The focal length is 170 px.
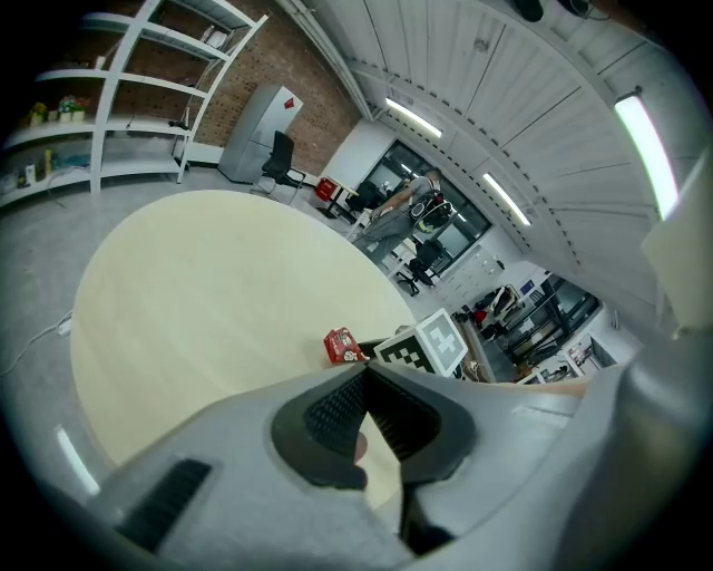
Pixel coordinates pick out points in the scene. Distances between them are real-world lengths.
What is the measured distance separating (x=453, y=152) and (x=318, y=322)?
4387 millimetres

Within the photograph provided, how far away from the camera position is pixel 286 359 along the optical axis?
0.892ft

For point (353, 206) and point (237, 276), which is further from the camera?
point (353, 206)

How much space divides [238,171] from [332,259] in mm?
2533

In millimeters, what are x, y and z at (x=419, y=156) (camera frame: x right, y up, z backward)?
(1553, 3411, -3807)

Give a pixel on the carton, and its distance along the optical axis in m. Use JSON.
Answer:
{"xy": [343, 346], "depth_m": 0.315}

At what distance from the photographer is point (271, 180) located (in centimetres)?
288.3

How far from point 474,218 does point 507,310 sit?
106.46 inches

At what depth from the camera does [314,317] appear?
0.39 m

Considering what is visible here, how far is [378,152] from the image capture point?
3.84 metres

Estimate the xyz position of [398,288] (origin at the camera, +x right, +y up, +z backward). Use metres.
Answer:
(0.669, -0.103, -3.055)

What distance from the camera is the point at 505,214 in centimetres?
321.6

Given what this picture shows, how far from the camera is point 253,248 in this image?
0.40 meters

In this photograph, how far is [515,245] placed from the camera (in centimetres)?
355.9

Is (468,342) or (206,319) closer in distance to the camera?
(206,319)

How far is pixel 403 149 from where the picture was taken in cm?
385.7

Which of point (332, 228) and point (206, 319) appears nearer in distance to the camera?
point (206, 319)

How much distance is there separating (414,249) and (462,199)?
112.69 inches
